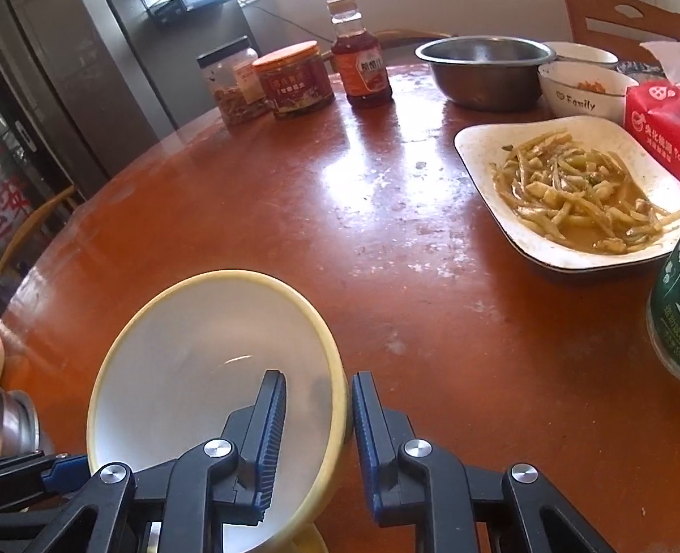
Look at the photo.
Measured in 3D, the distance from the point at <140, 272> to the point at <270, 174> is 16.6 centimeters.
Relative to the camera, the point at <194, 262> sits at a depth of 28.0 centimeters.
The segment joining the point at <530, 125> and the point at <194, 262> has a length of 30.4 centimeters.
